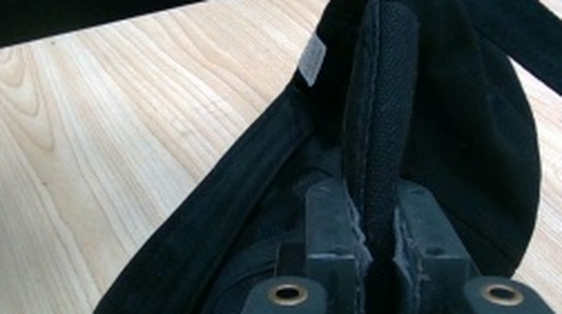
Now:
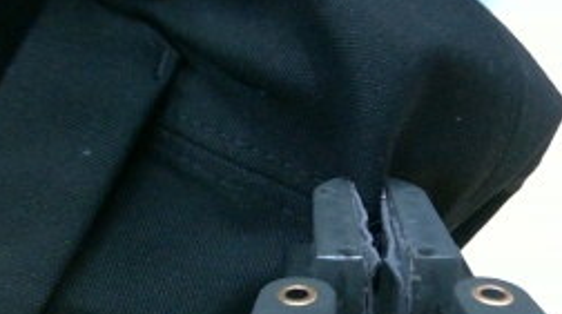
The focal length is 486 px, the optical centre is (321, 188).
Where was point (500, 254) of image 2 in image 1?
hidden
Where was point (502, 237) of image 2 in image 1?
hidden
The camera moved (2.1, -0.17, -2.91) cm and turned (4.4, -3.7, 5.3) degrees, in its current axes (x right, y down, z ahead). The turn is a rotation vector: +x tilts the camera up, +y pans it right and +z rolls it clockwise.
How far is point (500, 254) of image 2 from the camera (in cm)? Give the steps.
Same point in image 1: hidden, so can't triangulate
Depth by eye ≈ 26.2 cm
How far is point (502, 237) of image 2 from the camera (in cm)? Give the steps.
Same point in image 1: hidden, so can't triangulate
Depth by eye ≈ 27.2 cm
